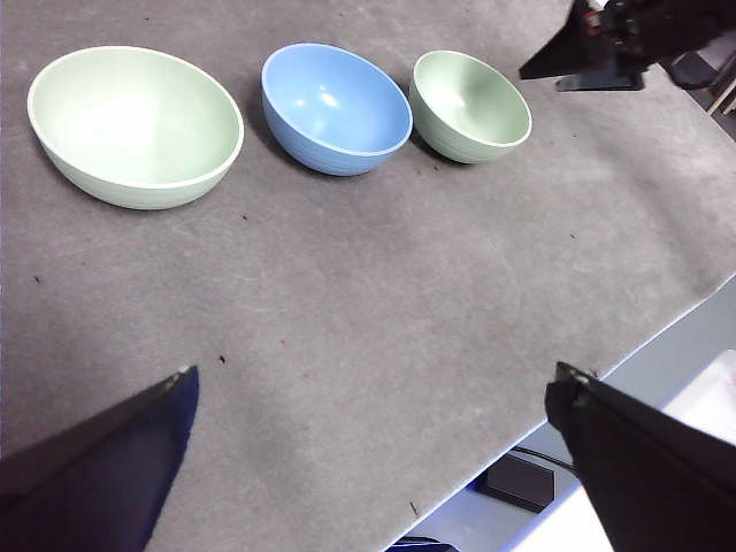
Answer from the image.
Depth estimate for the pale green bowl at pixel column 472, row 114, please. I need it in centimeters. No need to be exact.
60
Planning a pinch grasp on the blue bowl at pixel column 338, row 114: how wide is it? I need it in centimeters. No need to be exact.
14
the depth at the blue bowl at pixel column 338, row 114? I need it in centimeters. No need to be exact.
51
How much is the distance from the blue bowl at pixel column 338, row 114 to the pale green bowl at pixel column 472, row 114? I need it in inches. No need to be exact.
7
